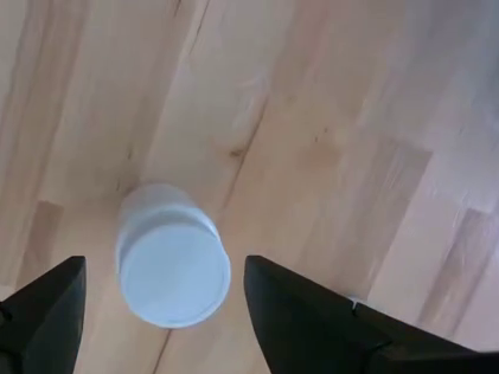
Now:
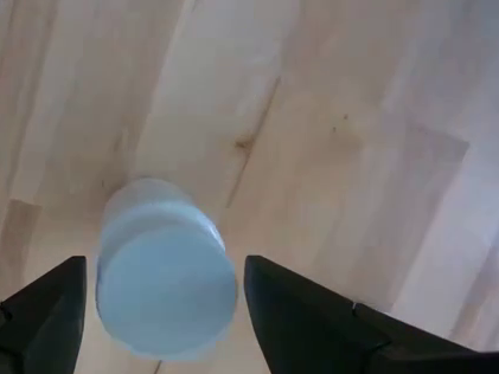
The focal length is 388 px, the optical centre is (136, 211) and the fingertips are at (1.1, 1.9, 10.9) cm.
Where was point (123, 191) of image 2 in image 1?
[135, 194]
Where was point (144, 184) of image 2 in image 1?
[153, 188]
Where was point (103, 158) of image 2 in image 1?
[119, 165]
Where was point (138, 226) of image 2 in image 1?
[148, 226]
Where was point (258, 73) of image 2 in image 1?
[251, 93]
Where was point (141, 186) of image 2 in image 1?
[151, 190]
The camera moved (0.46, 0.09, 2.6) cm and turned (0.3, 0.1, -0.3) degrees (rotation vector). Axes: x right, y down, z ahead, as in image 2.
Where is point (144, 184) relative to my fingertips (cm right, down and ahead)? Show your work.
In image 1: (153, 188)
Lens distortion: small
Corrected for the turn = (153, 188) rotated by (-0.3, -0.1, 0.3) degrees = (152, 190)
Shift in x = 152 - 144 = 8 px, too small to triangulate
Depth ≈ 15.1 cm
Right of the camera = (x - centre x) · depth / focal length = (144 - 136) · 15.1 / 388 = 0.3 cm
Down from the camera = (y - centre y) · depth / focal length = (184 - 211) · 15.1 / 388 = -1.1 cm
Offset = (right, down, depth) - fingertips = (0.3, -1.1, 15.1) - (1.1, 1.9, 10.9) = (-0.8, -3.0, 4.2) cm
Would closing now pinch that exact spot? no
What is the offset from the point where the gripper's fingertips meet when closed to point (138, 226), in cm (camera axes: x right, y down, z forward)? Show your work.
In image 1: (148, 226)
Lens distortion: small, but the shift is too small to rely on once the turn is undone
Depth ≈ 9.8 cm
Right of the camera = (x - centre x) · depth / focal length = (138 - 136) · 9.8 / 388 = 0.1 cm
Down from the camera = (y - centre y) · depth / focal length = (226 - 211) · 9.8 / 388 = 0.4 cm
Offset = (right, down, depth) - fingertips = (0.1, 0.4, 9.8) - (1.1, 1.9, 10.9) = (-1.0, -1.5, -1.1) cm
Would closing now pinch that exact spot? maybe
